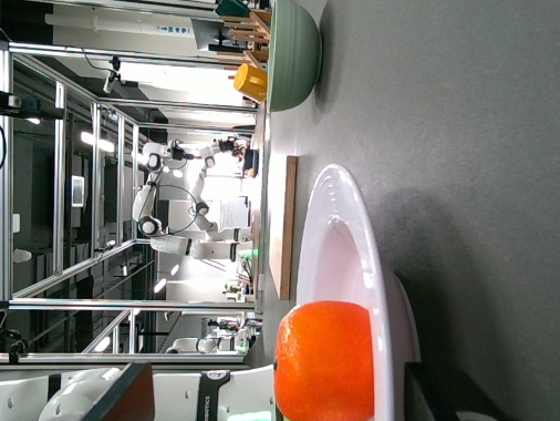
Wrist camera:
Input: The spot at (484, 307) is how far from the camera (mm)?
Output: 142
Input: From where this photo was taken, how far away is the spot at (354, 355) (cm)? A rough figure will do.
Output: 20
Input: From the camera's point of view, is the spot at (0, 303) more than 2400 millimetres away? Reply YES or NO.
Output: NO.
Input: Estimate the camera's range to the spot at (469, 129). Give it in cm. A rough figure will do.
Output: 16
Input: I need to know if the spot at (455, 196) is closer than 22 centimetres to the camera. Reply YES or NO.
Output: YES.
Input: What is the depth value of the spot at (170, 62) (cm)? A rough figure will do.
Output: 202
